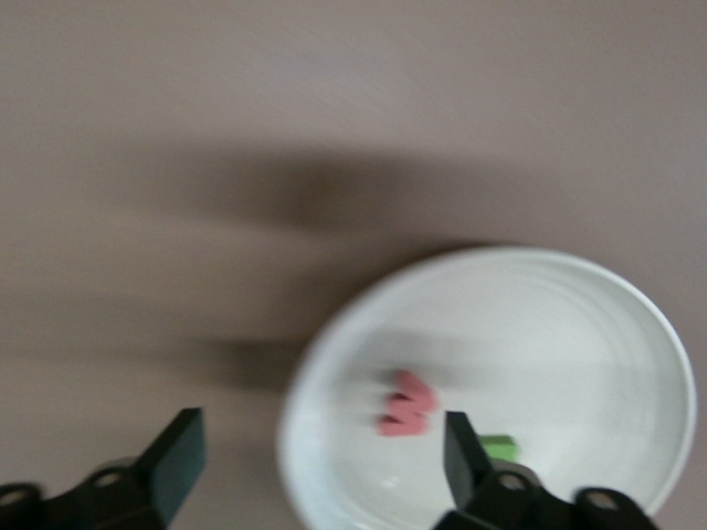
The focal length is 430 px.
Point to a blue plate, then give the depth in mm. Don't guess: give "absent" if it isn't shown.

absent

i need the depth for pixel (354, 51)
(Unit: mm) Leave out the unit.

175

